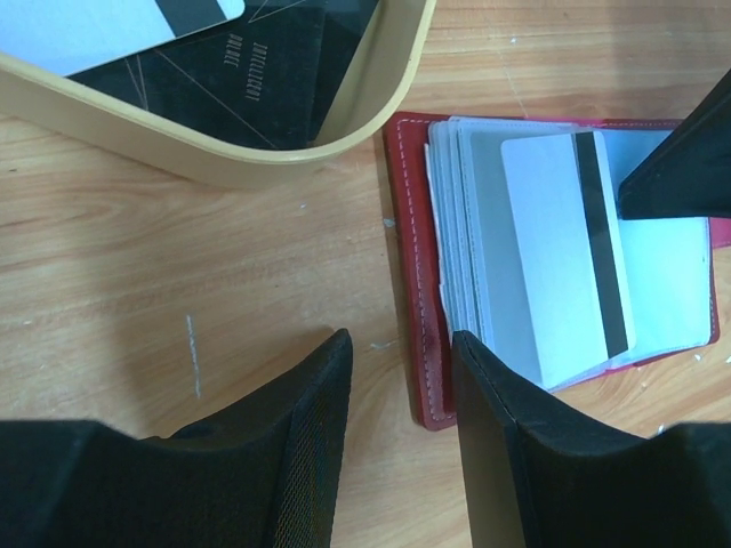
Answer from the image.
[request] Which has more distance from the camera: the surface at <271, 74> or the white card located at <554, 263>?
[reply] The white card located at <554, 263>.
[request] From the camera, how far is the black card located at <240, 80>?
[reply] 12.3 cm.
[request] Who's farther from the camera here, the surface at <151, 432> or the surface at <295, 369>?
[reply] The surface at <151, 432>.
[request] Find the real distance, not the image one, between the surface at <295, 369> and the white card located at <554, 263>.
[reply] 10.3 cm.
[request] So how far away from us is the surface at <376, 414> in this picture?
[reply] 15.7 cm.
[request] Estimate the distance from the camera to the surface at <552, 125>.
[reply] 17.2 cm.
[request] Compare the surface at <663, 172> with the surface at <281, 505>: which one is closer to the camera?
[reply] The surface at <281, 505>.
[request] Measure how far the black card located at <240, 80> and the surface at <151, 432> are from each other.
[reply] 9.4 cm.
